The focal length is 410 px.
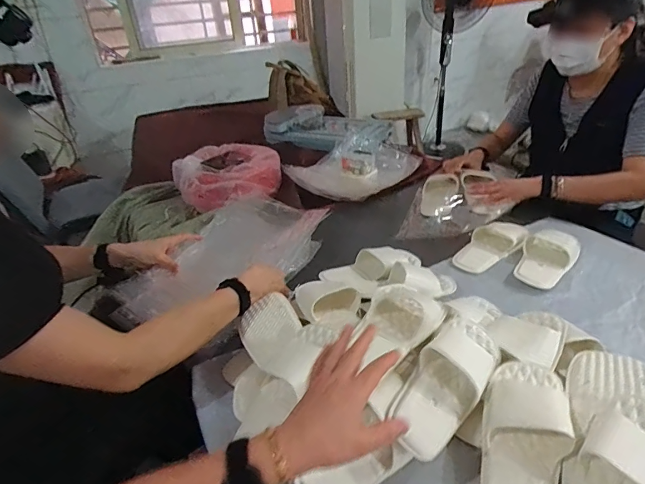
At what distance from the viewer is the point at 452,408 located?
1.824 feet

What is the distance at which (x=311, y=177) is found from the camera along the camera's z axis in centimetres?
133.8

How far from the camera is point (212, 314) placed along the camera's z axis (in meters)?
0.660

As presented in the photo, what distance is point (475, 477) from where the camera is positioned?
51.7 cm

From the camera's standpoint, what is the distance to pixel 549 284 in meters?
0.828

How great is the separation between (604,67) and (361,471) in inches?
45.13

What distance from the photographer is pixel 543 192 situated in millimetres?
1074

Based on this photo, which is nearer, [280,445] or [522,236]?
[280,445]

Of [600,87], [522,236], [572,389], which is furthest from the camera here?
[600,87]

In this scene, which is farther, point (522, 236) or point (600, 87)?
point (600, 87)

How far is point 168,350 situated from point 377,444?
353 mm

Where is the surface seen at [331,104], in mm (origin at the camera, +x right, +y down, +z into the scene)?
(43, -677, 2015)

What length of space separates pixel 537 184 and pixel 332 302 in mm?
709

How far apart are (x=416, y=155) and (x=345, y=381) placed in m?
1.126

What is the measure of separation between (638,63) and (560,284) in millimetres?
674

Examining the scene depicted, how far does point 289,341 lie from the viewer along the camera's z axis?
0.645m

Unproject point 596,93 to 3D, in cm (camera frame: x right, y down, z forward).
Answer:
(74.6, -40.5, 111.1)

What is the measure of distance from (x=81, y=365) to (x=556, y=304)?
807 millimetres

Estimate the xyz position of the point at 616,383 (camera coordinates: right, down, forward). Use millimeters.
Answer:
(401, 192, 556)

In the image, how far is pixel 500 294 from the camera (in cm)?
82.5

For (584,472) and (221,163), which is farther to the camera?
(221,163)

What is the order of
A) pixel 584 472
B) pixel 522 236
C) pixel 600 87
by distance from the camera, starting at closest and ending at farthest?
pixel 584 472
pixel 522 236
pixel 600 87

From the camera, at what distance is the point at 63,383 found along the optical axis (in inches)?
21.58
